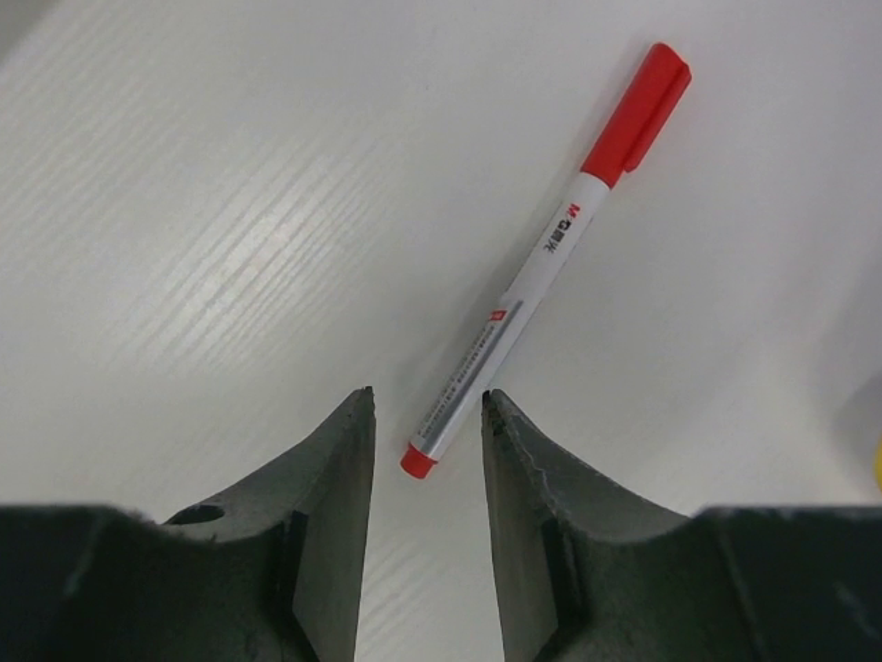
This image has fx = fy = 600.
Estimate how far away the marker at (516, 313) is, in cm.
16.9
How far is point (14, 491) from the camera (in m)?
0.178
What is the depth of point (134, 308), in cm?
17.4
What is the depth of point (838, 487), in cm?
18.7
